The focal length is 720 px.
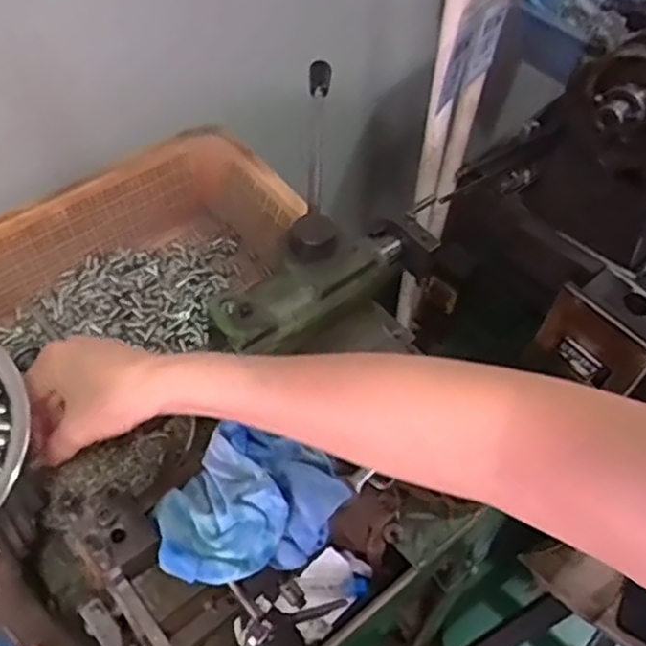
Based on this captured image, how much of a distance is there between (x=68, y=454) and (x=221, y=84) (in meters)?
0.61

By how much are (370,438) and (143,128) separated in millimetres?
728

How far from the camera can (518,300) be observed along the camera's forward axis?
1070 millimetres

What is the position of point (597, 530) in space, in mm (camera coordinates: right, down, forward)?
(116, 88, 306)

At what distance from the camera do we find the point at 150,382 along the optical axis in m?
0.42

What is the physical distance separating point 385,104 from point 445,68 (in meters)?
0.51

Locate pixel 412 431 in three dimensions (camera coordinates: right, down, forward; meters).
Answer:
(0.046, 0.056, 0.372)

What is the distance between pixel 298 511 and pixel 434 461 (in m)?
0.13

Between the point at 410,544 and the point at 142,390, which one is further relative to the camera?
the point at 410,544

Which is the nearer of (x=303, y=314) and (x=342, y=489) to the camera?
(x=342, y=489)

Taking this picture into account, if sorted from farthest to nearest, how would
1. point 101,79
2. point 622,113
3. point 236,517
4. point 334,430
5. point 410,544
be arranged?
point 101,79, point 622,113, point 410,544, point 236,517, point 334,430

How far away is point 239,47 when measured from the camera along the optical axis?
882 millimetres

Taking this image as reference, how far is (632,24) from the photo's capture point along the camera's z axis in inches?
41.57

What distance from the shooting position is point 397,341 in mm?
673

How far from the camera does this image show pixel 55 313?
77.7 cm

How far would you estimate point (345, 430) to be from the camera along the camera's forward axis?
38.8 cm

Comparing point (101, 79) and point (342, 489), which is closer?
point (342, 489)

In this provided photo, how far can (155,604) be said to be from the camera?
44.1 centimetres

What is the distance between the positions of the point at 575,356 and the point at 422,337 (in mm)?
402

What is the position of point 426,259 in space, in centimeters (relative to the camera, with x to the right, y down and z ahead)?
(8.8, -5.4, 61.5)

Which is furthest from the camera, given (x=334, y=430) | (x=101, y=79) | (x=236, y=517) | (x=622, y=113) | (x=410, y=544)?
(x=101, y=79)

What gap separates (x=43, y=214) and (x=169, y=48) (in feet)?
0.97

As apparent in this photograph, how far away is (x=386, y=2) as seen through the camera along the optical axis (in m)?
1.08
